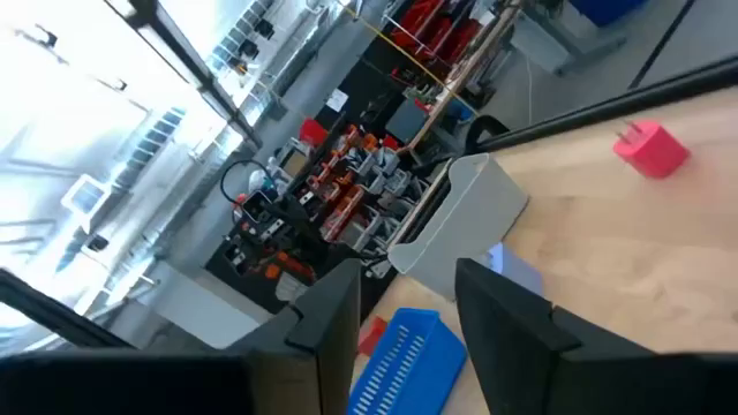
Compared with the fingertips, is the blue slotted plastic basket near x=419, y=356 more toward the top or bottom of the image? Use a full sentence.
The blue slotted plastic basket near x=419, y=356 is nearer the bottom of the image than the fingertips.
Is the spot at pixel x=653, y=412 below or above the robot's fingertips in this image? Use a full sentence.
In the image, the spot at pixel x=653, y=412 is below the robot's fingertips.
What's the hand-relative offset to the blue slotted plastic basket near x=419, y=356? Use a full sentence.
The move that takes the tool tip to the blue slotted plastic basket, in its own frame, is 3.8 centimetres to the right, 21.2 centimetres down and 19.8 centimetres forward.
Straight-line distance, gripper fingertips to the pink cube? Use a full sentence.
The separation between the fingertips and the pink cube measures 30.6 centimetres.
